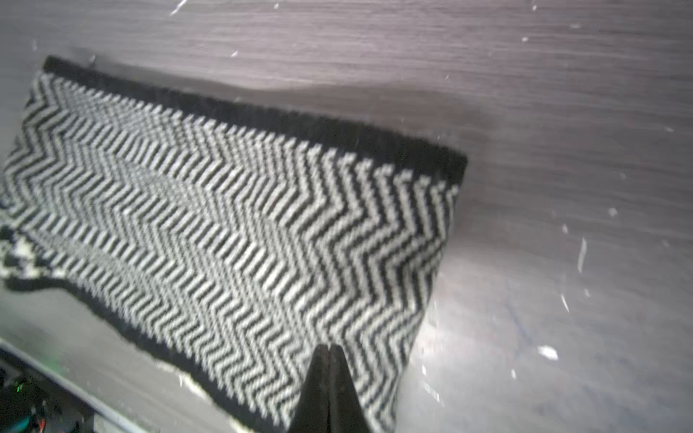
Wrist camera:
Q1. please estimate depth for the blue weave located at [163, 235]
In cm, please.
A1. not in frame

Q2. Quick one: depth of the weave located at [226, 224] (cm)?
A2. 16.4 centimetres

